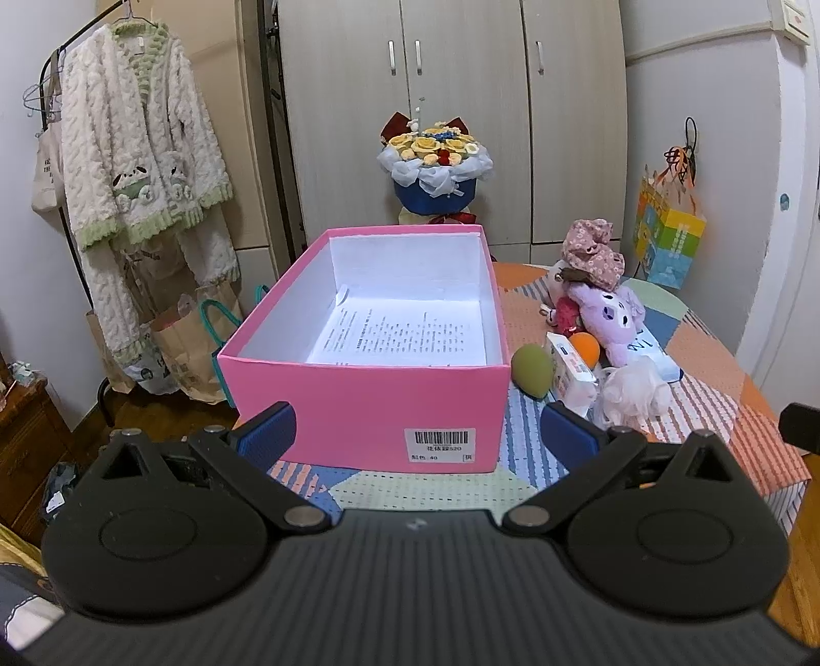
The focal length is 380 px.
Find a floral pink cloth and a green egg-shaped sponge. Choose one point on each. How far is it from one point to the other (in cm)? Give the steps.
Floral pink cloth: pixel (592, 250), depth ≈ 37.5 cm
Green egg-shaped sponge: pixel (532, 369), depth ≈ 35.0 cm
Gap across the image ≈ 14.4 cm
Depth gap = 37.5 − 35.0 = 2.5 cm
Distance = √(gap across the image² + depth gap²) = √(14.4² + 2.5²) = 14.6 cm
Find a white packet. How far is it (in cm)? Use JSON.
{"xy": [571, 374], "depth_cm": 31.8}
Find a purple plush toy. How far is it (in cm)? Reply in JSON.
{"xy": [608, 314], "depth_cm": 36.4}
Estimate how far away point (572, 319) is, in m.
0.396
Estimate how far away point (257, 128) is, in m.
1.074
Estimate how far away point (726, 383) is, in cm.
32.8
